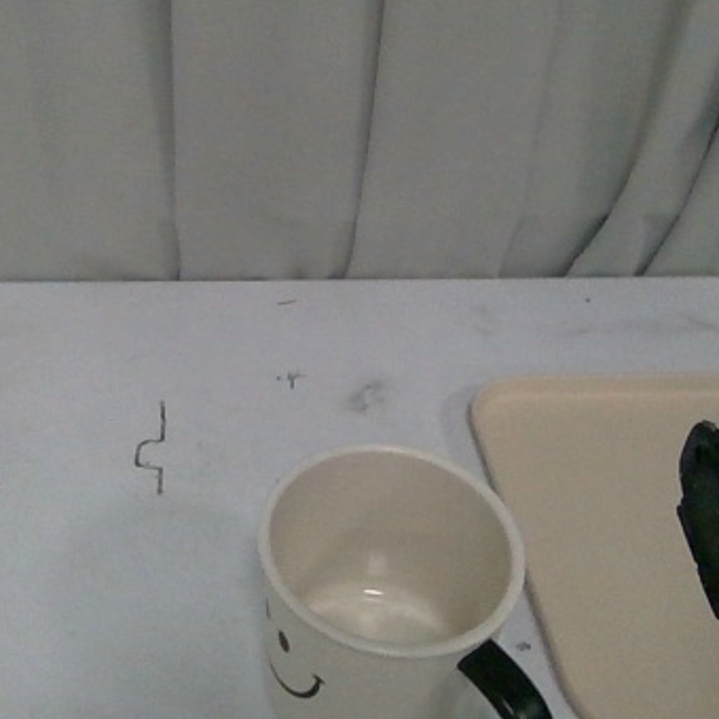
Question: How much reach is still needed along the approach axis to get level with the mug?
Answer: 177 mm

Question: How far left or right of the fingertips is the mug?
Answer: right 57 mm

